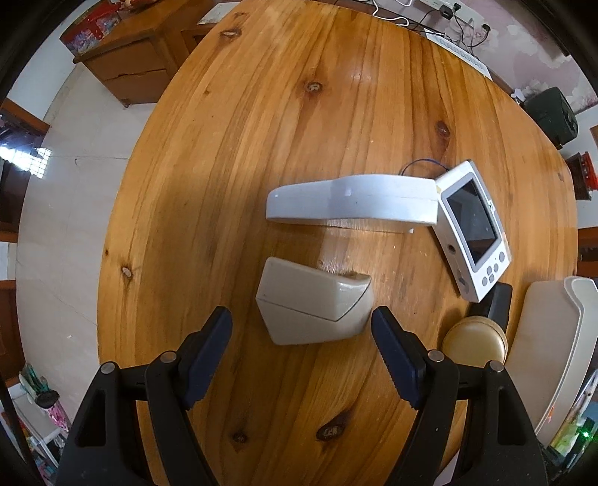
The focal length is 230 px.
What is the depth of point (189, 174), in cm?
13.3
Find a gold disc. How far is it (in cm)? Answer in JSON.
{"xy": [475, 338], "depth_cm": 11.1}
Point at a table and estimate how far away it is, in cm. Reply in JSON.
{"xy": [232, 157], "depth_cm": 13.6}
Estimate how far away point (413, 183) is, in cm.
8.5
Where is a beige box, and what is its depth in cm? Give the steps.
Pixel: (314, 307)
Endpoints: (255, 297), (368, 319)
Apparent span = √((368 - 255)² + (319 - 297)²) = 115 px
Actual span ≈ 5.9 cm
Depth = focal length × actual span / apparent span = 230 × 5.9 / 115 = 11.8 cm
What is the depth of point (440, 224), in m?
0.128
